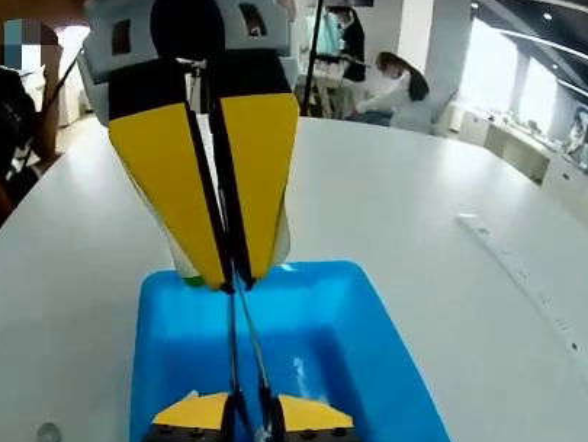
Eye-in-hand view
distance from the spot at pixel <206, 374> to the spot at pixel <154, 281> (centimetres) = 6
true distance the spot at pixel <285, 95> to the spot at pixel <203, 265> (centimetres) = 5
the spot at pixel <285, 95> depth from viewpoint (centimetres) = 8
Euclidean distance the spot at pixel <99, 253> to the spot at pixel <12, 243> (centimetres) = 12
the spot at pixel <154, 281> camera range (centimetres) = 14
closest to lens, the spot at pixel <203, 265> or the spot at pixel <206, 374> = spot at pixel <203, 265>
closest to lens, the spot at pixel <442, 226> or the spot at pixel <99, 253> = spot at pixel <99, 253>
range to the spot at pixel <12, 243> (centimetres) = 21
